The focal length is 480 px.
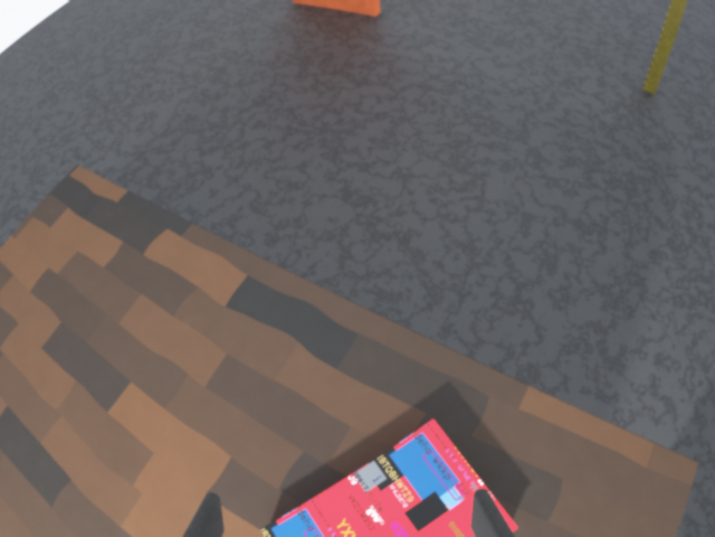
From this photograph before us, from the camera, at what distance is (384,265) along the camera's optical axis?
1.573m

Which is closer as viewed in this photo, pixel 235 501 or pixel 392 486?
pixel 392 486

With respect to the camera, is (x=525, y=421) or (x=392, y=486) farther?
(x=525, y=421)

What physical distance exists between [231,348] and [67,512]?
25.4 cm

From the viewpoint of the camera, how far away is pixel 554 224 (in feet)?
5.269

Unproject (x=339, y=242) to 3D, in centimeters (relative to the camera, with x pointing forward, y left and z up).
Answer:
(164.1, 6.3, 9.0)

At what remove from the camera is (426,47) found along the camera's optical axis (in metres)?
2.266

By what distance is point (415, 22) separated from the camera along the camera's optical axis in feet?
7.936

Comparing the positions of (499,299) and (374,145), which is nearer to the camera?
(499,299)

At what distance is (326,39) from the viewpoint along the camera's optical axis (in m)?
2.384

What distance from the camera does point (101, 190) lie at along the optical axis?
62.8cm

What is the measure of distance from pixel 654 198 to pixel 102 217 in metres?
1.852

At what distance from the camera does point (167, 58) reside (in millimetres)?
2481

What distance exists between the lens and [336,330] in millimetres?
479

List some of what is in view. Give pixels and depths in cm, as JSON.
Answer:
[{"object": "book", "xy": [394, 496], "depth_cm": 36.3}]

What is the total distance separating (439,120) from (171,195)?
115.6cm

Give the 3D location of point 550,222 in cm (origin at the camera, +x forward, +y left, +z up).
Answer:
(161.3, -68.6, 16.4)
